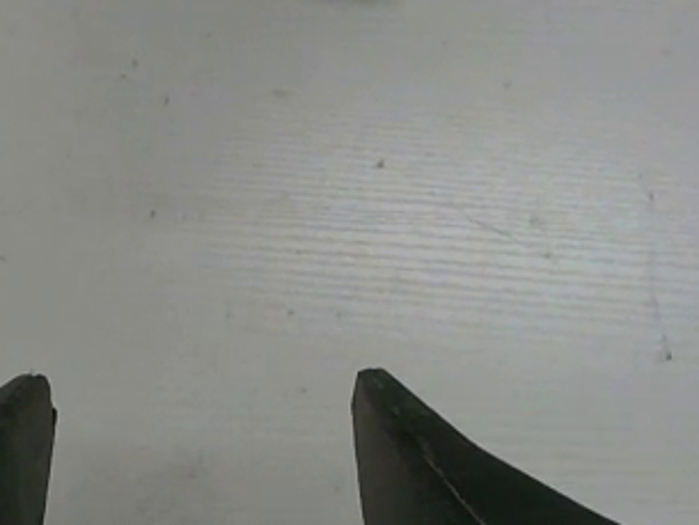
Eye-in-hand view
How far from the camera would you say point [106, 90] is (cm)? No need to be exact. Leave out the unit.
34

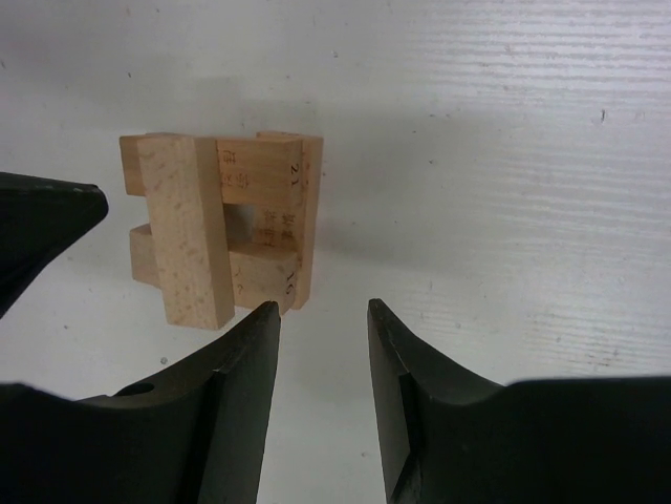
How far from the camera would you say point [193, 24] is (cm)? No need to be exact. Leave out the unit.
17

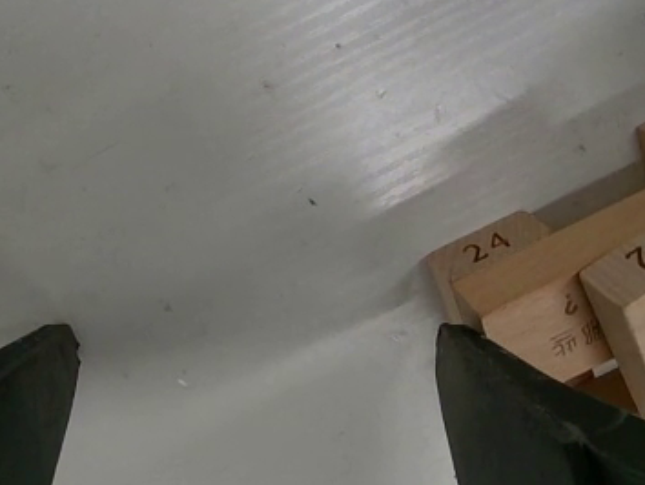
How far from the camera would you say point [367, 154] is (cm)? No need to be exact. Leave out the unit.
15

